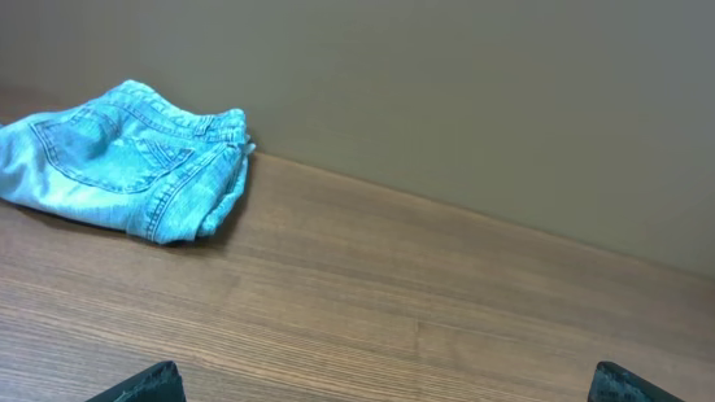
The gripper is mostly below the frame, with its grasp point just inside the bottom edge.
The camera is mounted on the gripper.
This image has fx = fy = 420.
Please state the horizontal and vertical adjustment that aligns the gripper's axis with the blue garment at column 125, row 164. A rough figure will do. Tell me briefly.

Move 27 centimeters left and 5 centimeters down.

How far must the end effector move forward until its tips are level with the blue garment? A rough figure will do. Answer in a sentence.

The blue garment lies ahead of the gripper tips, along the gripper axis, by 34 centimeters.

